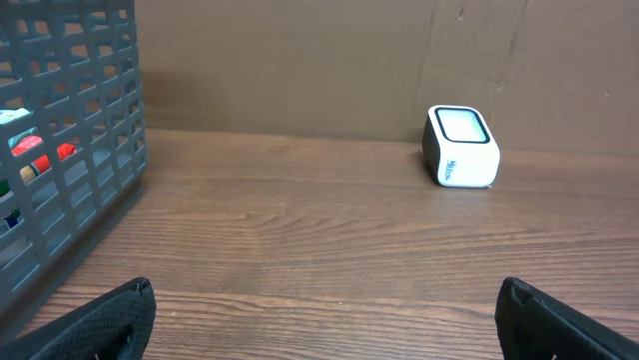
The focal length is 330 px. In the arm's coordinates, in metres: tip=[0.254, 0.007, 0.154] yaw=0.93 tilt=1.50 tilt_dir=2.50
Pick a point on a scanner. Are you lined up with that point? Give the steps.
Scanner: pixel (461, 147)
Spot straight below the gripper: below the picture
Error right in the picture ≈ 0.206 m
Error up in the picture ≈ 0.354 m
Picture right, in the arm's axes = (cos(yaw), sin(yaw)) = (cos(0.93), sin(0.93)) = (0.598, 0.802)
Picture up, in the arm's axes = (-sin(yaw), cos(yaw)) = (-0.802, 0.598)
Move = error right × picture right + error up × picture up = 0.206 × (0.598, 0.802) + 0.354 × (-0.802, 0.598) = (-0.161, 0.377) m
Target = tip + move = (0.254, 0.007) + (-0.161, 0.377) = (0.093, 0.384) m
Length of the move = √((-0.161)² + 0.377²) = 0.410 m
Lined up (within 0.02 m)? 0.410 ≥ 0.02, so no
